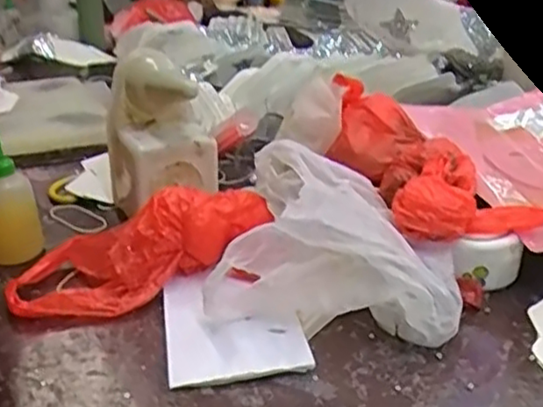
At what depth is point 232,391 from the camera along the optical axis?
22.38 inches

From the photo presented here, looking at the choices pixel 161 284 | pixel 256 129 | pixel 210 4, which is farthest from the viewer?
pixel 210 4

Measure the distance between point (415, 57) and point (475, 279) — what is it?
1.477 feet

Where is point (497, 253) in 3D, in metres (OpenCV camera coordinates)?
(0.231, 0.051, 0.698)

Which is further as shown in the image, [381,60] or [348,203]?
[381,60]

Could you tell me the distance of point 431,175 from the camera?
0.694 meters

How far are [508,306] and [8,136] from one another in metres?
0.826

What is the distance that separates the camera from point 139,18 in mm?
1744

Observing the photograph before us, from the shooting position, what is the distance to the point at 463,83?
1071 mm

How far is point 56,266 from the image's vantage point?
2.427 feet

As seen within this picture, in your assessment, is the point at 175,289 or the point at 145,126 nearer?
the point at 175,289

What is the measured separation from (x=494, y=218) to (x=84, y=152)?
0.630m

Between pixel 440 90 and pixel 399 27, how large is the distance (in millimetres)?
115

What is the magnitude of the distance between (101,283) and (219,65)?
2.546 ft

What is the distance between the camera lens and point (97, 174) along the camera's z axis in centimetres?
94.0

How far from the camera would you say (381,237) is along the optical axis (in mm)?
611

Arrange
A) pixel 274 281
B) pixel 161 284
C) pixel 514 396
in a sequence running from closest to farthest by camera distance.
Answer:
pixel 514 396
pixel 274 281
pixel 161 284

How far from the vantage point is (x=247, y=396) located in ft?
1.851

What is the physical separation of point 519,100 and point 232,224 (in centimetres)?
48.8

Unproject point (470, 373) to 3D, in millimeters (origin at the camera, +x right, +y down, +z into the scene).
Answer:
(174, 148, 597)

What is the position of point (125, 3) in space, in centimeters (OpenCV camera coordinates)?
(-39.1, -53.5, 180.9)

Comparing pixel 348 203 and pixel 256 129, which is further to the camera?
pixel 256 129

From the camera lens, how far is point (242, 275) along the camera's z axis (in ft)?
2.087
